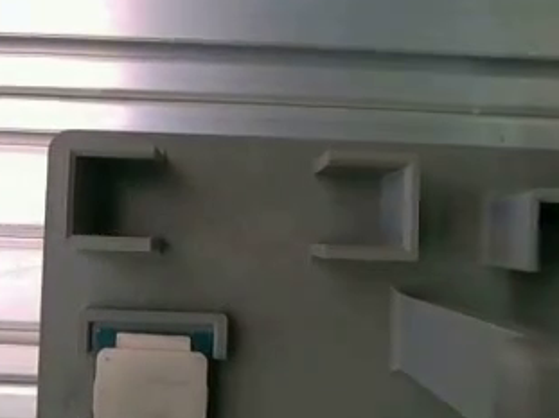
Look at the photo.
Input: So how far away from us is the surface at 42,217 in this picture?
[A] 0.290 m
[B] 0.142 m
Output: A
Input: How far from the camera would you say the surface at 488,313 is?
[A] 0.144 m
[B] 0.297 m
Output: B
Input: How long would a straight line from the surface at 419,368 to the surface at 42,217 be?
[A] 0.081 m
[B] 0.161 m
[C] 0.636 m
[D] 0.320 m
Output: B
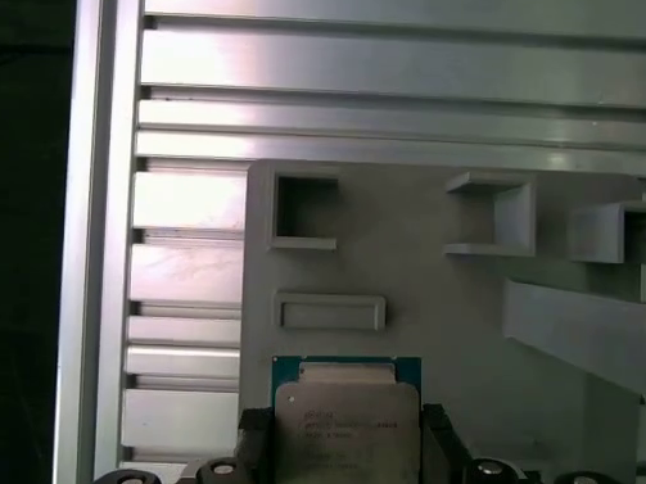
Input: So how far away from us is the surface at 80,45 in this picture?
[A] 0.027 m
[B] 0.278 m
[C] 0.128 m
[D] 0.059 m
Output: B
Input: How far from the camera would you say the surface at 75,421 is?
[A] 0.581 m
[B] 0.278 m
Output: B
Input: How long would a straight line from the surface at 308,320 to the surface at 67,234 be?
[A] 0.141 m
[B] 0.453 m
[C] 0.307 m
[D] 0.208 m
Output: A
